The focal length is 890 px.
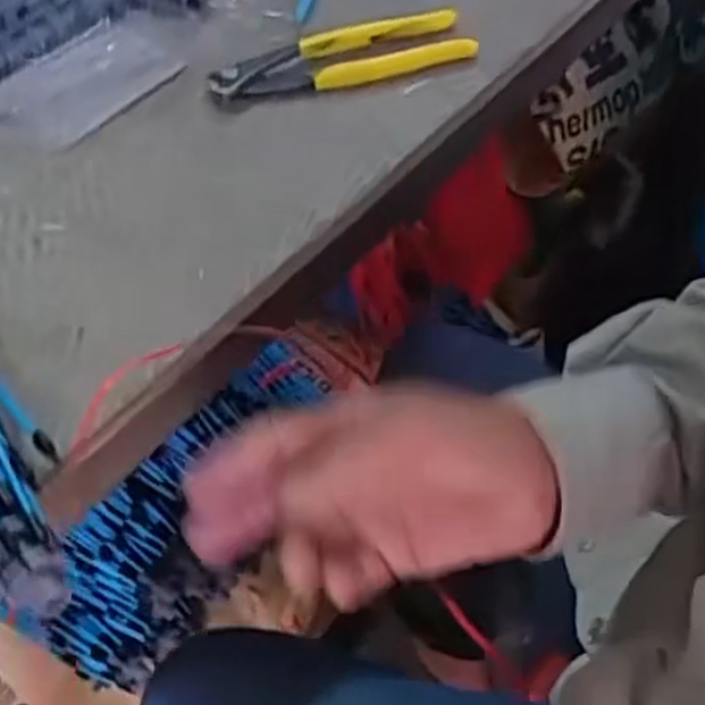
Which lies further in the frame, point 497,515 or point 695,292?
point 695,292

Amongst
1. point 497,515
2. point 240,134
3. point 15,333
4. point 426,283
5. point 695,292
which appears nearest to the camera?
point 497,515

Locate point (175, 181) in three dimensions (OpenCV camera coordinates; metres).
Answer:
(-0.099, -0.096, 0.505)

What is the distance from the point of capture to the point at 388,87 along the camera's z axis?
551mm

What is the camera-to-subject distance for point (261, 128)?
0.53 m

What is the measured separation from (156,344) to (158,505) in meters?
0.40

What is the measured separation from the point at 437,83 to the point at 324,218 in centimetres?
13.4

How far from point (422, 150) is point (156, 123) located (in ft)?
0.52

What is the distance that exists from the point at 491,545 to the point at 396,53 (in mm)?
336

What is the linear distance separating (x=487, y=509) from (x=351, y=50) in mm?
339

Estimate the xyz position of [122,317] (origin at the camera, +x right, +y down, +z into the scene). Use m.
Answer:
(-0.114, -0.018, 0.447)

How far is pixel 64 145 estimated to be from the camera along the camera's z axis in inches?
20.55

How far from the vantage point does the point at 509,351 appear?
1168 millimetres

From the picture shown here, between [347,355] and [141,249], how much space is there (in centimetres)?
63.3

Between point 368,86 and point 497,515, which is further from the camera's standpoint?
point 368,86

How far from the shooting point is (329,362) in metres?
1.10

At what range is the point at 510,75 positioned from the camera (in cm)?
56.4

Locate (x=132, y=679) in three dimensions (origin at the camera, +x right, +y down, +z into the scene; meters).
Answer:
(-0.206, 0.306, 0.839)

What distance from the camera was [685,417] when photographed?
35.4cm

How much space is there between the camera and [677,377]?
35.9 centimetres

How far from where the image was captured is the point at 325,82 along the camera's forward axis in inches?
21.42

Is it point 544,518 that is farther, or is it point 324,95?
point 324,95

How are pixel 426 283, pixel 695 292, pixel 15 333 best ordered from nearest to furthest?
pixel 695 292
pixel 15 333
pixel 426 283
